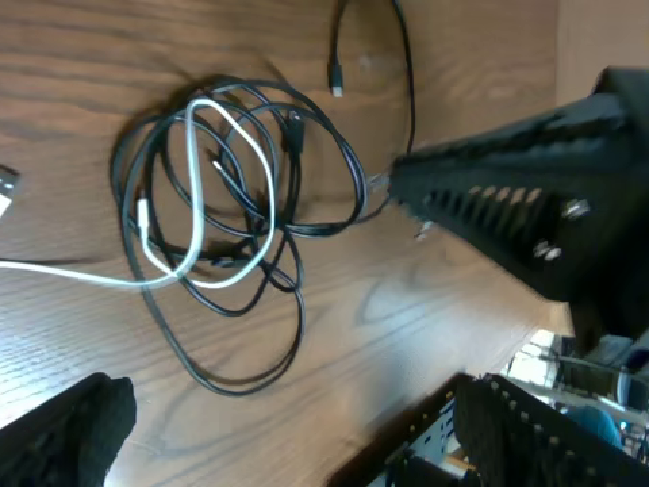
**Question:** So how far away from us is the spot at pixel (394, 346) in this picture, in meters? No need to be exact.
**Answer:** Estimated at 0.53 m.

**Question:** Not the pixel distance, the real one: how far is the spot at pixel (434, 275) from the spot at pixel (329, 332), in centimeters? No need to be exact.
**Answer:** approx 20 cm

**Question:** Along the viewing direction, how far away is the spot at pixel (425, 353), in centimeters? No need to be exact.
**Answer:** Close to 58 cm.

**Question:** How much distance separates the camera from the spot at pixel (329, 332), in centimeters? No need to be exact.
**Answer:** The camera is 44 cm from the spot at pixel (329, 332).

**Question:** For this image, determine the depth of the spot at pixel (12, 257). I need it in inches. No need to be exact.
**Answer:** That's 9 in.

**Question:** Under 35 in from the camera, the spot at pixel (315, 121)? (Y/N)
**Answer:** Y

